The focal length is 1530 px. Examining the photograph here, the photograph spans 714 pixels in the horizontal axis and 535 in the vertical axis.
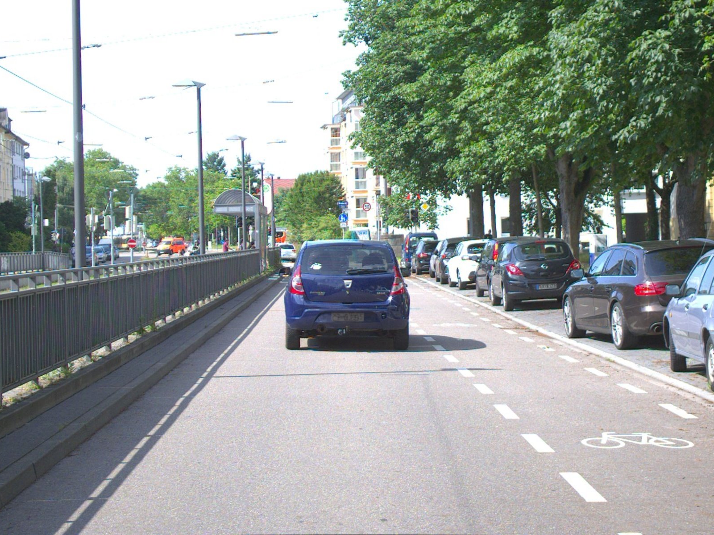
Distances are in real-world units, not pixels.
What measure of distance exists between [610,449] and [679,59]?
13.9 meters

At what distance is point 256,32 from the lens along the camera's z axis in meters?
46.2

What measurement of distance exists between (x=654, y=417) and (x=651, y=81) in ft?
45.5

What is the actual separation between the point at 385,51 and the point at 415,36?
251cm

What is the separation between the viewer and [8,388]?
1121cm

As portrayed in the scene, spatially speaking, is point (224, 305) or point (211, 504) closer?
point (211, 504)

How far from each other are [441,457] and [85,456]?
2.47 meters

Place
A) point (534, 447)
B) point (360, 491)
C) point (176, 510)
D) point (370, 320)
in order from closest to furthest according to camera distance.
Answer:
point (176, 510) → point (360, 491) → point (534, 447) → point (370, 320)

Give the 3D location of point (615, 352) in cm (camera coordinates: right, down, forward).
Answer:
(344, 113, 2033)

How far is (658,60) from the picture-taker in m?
24.4

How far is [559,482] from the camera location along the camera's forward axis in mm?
9703

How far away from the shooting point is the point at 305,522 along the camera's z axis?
822cm

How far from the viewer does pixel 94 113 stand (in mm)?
16178

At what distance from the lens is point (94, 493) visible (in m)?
9.04

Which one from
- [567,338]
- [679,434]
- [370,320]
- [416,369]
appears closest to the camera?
[679,434]

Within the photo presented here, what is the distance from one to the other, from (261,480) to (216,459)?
1.02 m

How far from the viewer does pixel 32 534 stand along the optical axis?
792 centimetres

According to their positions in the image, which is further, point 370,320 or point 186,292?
point 186,292

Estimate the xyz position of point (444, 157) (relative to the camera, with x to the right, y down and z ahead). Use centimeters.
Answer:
(349, -436, 6100)

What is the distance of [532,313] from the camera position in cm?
3071

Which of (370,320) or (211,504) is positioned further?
(370,320)

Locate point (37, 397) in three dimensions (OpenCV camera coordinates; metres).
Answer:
(-2.55, 1.03, 12.20)

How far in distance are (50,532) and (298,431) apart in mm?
4357
